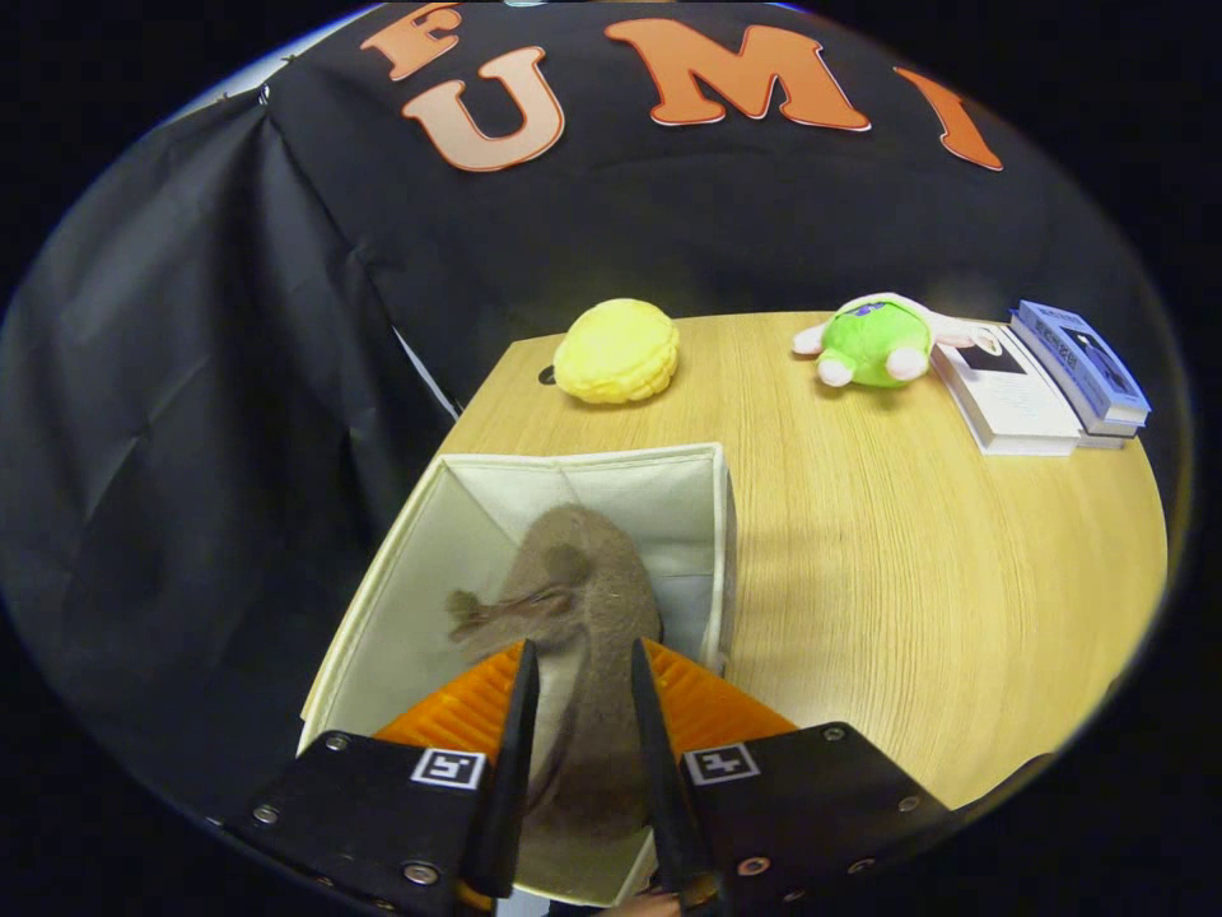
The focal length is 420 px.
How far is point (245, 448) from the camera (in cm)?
59.1
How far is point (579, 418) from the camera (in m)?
0.542
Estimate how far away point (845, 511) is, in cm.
32.6
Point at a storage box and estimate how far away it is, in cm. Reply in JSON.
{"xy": [657, 488], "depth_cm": 24.2}
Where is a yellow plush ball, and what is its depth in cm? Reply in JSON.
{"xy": [618, 348], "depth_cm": 46.4}
